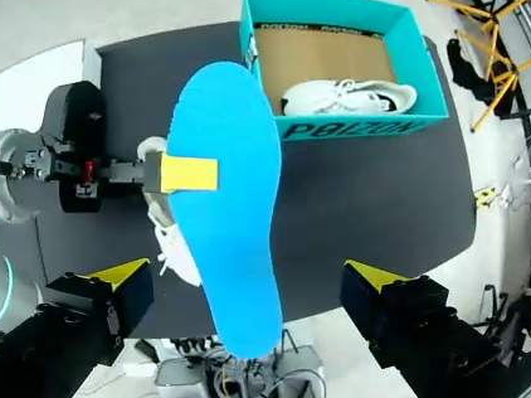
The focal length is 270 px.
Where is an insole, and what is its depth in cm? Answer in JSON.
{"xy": [223, 120], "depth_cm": 19.5}
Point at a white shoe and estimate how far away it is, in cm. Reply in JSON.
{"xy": [374, 97], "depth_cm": 49.0}
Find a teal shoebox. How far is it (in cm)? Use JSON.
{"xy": [301, 34], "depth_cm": 58.3}
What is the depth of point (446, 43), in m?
1.591
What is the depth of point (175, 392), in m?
0.842
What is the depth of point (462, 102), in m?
1.535
